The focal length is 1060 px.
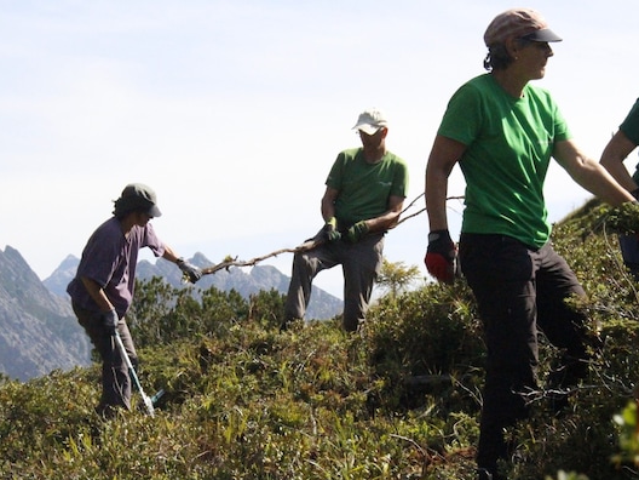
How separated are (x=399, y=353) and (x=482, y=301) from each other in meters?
2.99

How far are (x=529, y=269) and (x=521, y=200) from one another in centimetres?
31

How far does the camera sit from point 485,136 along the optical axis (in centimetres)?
456

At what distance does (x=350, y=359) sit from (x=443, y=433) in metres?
1.83

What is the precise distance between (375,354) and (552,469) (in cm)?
340

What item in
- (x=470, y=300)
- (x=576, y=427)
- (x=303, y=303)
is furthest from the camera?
(x=303, y=303)

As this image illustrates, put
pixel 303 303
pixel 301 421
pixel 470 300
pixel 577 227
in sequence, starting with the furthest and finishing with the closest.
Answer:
pixel 577 227
pixel 303 303
pixel 470 300
pixel 301 421

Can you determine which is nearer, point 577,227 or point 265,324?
point 265,324

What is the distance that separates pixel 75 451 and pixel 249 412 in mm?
1079

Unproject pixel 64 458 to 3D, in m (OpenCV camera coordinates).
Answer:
(-1.53, 1.31, 6.36)

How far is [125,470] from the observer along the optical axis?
5753 mm

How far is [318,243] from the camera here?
8.87m

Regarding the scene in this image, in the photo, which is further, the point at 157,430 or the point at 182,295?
the point at 182,295

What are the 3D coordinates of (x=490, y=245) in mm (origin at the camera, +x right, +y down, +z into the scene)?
(734, 23, 4556)

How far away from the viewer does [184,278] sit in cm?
916

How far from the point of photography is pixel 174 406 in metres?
7.65

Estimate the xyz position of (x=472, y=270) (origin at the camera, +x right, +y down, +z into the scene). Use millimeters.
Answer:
(664, 134, 4614)

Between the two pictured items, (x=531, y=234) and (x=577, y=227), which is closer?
(x=531, y=234)

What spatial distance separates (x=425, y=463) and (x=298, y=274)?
144 inches

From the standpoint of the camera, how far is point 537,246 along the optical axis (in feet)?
15.4

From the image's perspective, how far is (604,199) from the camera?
4958mm

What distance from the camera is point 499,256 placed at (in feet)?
14.8

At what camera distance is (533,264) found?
15.1 ft
